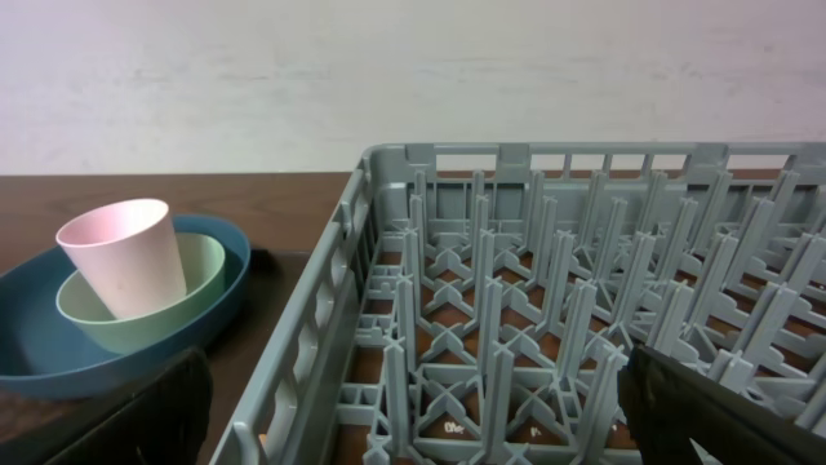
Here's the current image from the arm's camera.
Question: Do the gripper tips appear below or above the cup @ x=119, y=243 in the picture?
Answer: In the picture, the gripper tips are below the cup @ x=119, y=243.

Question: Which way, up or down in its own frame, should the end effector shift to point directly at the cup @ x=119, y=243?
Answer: In the end effector's frame, pointing straight at the cup @ x=119, y=243 requires the gripper to move down.

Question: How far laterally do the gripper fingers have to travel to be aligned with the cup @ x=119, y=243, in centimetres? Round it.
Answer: Around 20 cm to the left.

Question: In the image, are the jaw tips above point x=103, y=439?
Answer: Yes.

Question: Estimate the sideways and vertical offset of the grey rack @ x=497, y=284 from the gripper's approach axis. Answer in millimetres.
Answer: Shift 51 mm to the right and 59 mm down.

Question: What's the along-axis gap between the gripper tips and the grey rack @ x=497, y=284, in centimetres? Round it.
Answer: That'd be 14 cm.

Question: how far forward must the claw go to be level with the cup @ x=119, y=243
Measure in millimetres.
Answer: 189 mm in the pointing direction.

